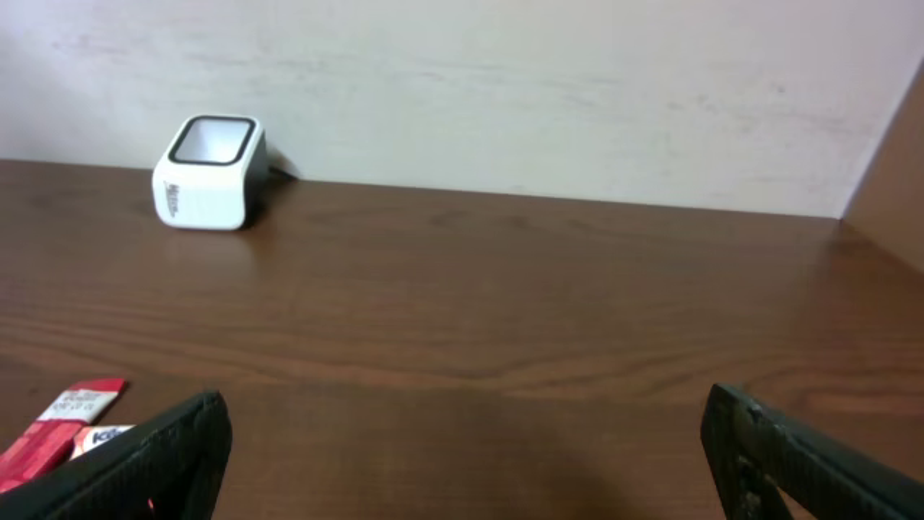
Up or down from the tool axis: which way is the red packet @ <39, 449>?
down

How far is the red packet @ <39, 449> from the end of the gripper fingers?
around 27.9 cm

